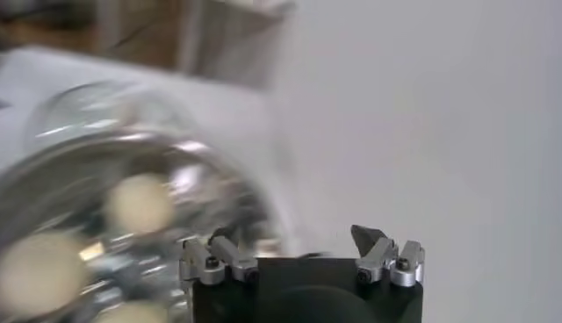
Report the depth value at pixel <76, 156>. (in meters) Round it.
0.33 meters

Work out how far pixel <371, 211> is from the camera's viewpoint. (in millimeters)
444 millimeters

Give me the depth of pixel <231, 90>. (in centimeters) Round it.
81 centimeters

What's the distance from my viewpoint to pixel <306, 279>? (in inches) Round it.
6 inches

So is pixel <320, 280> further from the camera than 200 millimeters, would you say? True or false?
False

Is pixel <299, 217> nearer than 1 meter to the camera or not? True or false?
True

